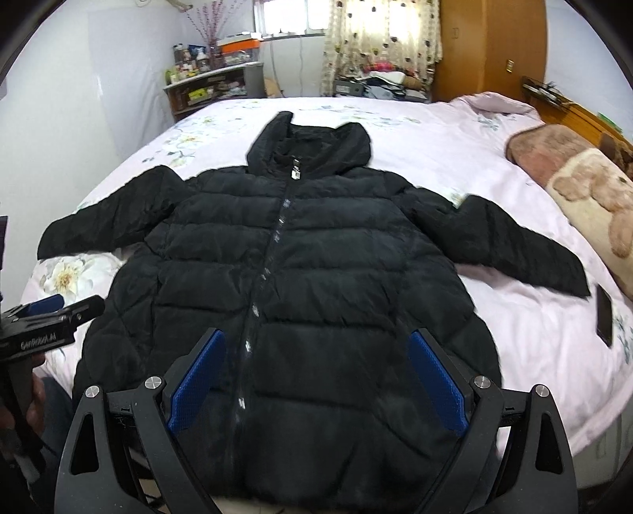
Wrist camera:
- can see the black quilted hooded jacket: yes
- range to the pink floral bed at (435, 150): 58.6 centimeters
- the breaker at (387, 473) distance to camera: not in this picture
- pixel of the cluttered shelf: (210, 87)
